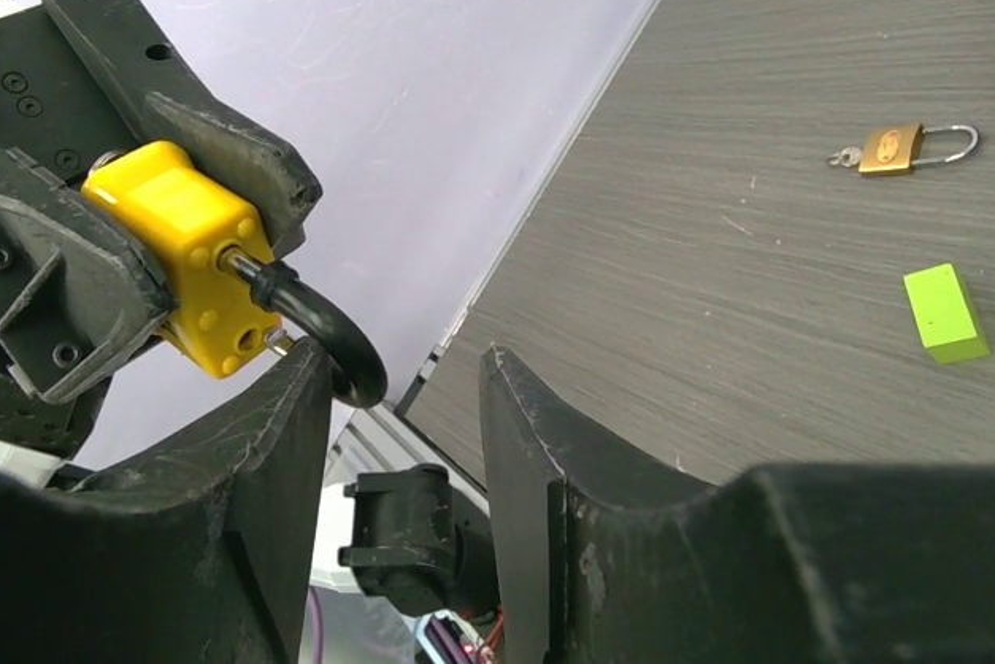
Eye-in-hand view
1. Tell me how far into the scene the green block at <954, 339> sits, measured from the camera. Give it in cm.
about 37.0 cm
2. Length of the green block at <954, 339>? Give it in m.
about 0.054 m
